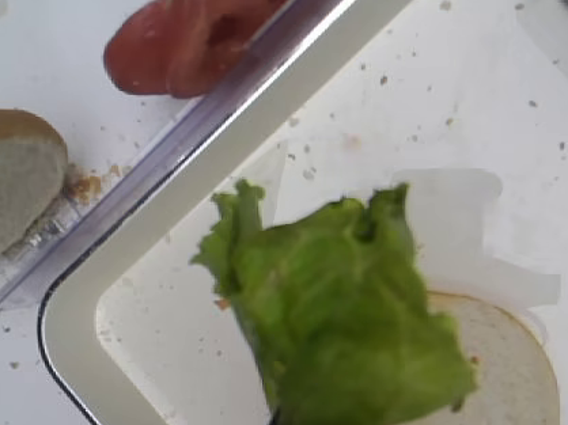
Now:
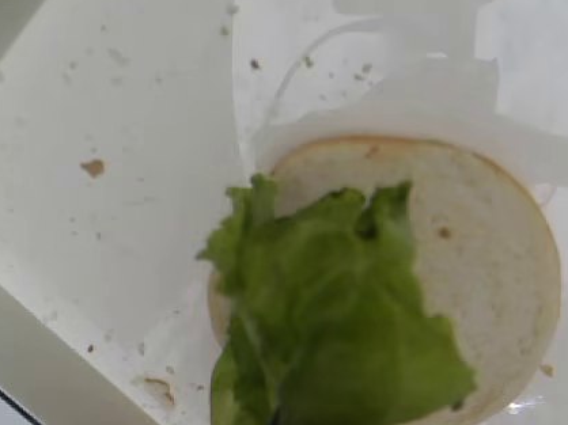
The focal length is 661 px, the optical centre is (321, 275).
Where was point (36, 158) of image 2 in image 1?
[182, 295]
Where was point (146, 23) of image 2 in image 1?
[274, 210]
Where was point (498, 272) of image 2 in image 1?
[512, 391]
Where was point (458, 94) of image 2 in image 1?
[483, 266]
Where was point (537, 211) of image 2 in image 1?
[539, 348]
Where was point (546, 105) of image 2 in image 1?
[544, 276]
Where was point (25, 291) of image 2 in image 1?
[154, 393]
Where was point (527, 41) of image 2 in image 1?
[529, 235]
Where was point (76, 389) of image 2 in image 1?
out of view
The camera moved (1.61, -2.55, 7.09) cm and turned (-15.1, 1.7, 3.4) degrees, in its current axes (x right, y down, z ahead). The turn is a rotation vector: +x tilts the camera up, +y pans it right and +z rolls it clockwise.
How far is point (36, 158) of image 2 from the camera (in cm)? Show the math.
Match in image 1: (182, 295)
Lens distortion: small
Corrected for the turn = (182, 295) rotated by (15.1, -1.7, -3.4) degrees = (154, 127)
Shift in x = 154 - 36 = 118 px
Pixels from centre = 154 - 321 = -167 px
Depth = (focal length · move right - pixels from centre · move ahead) / shift = (661 · 1.61 - (-167) · 7.09) / 118 = (1064.21 - (-1184.03)) / 118 = 2248.24 / 118 = 19.1 cm
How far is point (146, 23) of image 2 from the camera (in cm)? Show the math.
Match in image 1: (274, 210)
Lens distortion: small
Corrected for the turn = (274, 210) rotated by (15.1, -1.7, -3.4) degrees = (241, 28)
Shift in x = 241 - 146 = 95 px
Pixels from centre = 241 - 321 = -80 px
Depth = (focal length · move right - pixels from centre · move ahead) / shift = (661 · 1.61 - (-80) · 7.09) / 95 = (1064.21 - (-567.2)) / 95 = 1631.41 / 95 = 17.2 cm
